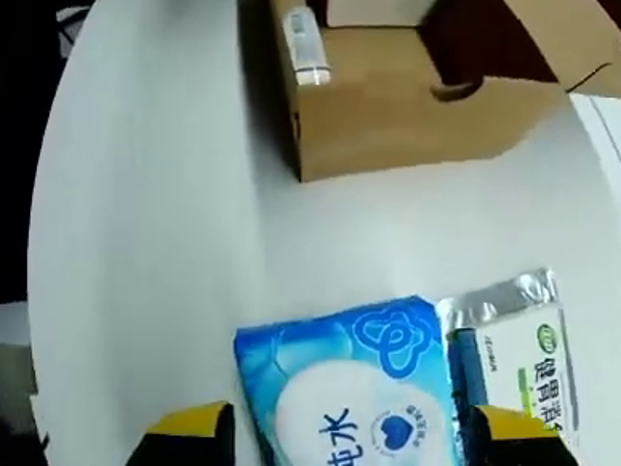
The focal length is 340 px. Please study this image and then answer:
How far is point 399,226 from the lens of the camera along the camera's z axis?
216mm

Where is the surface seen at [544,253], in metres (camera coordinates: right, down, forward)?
(0.176, 0.013, 0.211)

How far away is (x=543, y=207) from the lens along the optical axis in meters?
0.22

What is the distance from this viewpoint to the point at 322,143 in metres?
0.18

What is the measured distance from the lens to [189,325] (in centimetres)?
19.7

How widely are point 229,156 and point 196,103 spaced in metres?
0.06

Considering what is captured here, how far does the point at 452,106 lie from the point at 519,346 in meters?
0.14

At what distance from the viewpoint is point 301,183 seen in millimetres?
224

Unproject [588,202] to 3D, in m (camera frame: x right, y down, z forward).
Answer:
(0.243, -0.032, 0.225)

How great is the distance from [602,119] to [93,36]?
0.58 metres

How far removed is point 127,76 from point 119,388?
26.3cm

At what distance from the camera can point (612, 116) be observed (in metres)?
0.26

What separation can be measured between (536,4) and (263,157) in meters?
0.24

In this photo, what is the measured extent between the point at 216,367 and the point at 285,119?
17.6 centimetres

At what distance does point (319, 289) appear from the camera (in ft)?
0.67

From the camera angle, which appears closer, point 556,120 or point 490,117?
point 490,117

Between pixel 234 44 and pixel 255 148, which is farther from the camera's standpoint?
pixel 234 44

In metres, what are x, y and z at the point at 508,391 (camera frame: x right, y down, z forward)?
(0.108, 0.086, 0.148)

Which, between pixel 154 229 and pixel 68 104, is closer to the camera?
pixel 154 229

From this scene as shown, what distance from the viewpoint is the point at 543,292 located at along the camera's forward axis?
0.661 feet

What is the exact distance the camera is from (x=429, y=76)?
254mm
